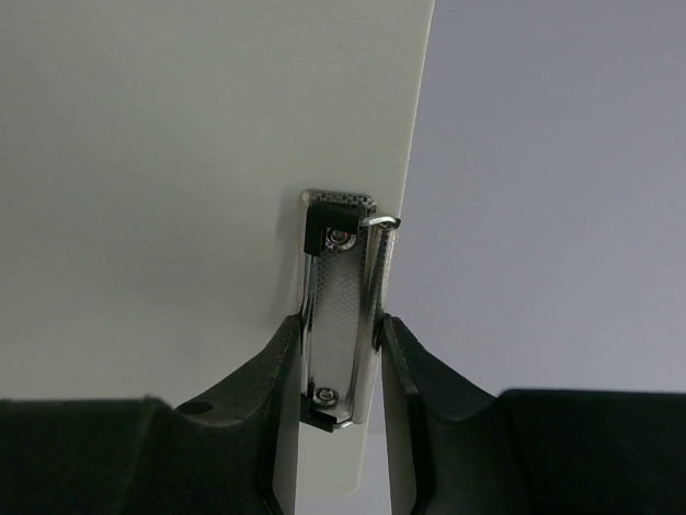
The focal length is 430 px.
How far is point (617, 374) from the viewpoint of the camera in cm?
33.1

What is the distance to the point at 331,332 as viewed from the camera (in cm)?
14.8

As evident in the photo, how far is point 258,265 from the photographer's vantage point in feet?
0.494

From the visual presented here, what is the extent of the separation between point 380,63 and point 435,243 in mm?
189

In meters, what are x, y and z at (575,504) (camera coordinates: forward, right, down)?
(0.029, 0.016, 0.017)

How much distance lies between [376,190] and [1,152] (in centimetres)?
12.3

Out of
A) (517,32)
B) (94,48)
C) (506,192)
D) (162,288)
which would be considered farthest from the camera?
(506,192)

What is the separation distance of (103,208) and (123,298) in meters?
0.034

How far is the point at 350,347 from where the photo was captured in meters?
0.149

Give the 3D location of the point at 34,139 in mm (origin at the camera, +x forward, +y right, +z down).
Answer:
(138, -99, -38)

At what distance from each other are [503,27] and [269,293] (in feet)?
0.649

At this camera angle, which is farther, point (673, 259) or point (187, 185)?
point (673, 259)

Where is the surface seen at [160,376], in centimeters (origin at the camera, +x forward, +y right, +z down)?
(17.1, -7.3, 4.7)

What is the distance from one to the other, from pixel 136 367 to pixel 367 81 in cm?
13.8

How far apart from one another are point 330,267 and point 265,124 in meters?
0.049

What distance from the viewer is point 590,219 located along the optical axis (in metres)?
0.278

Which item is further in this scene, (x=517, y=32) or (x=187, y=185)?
(x=517, y=32)

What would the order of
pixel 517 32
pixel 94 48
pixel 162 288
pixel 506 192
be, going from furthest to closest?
pixel 506 192 → pixel 517 32 → pixel 162 288 → pixel 94 48

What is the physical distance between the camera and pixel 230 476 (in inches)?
2.10

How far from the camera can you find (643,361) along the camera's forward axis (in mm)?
323

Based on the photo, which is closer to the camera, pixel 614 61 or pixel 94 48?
pixel 94 48

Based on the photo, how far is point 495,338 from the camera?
32.8 cm

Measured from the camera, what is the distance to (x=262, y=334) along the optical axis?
0.527 ft
